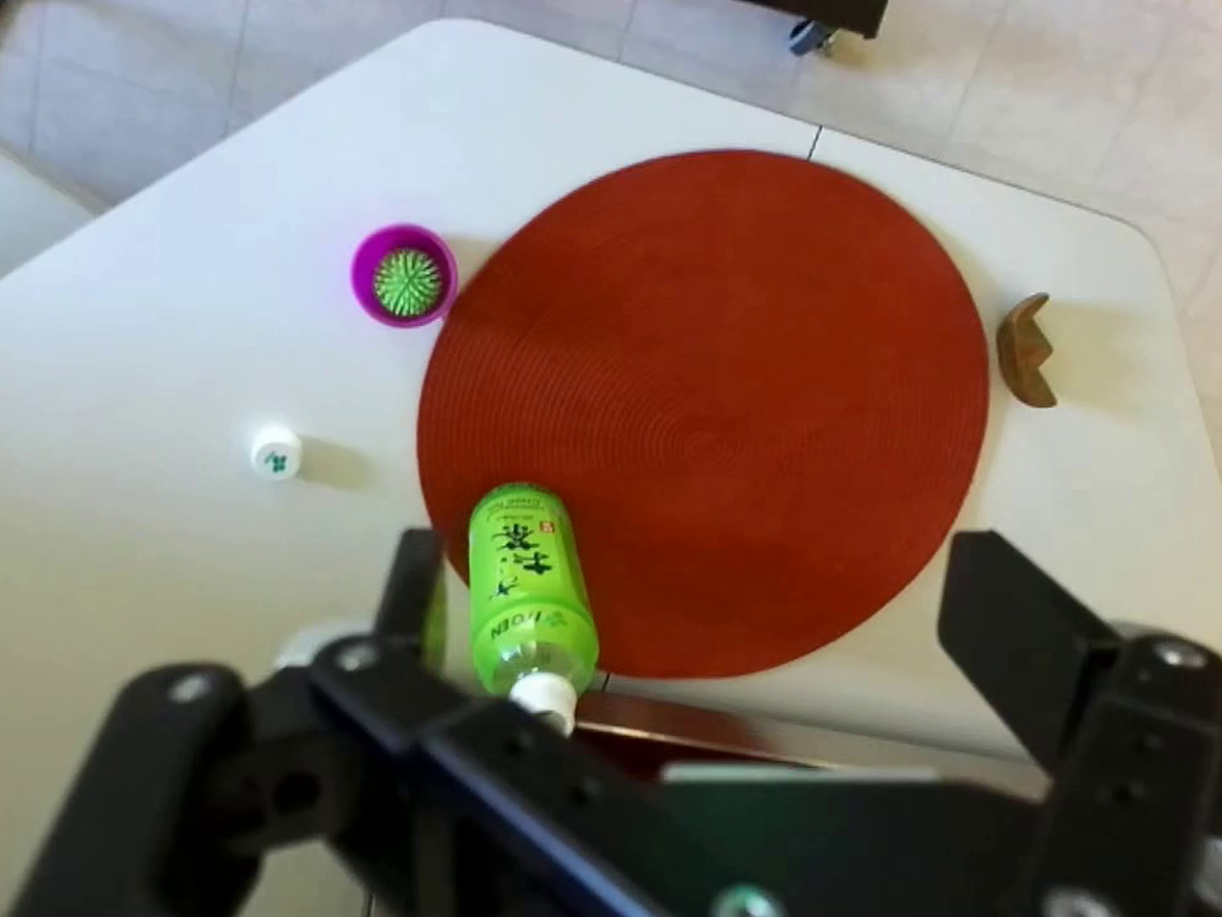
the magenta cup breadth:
6.0 cm.
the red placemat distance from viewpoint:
58.2 cm.
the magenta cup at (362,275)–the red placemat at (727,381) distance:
23.2 cm.
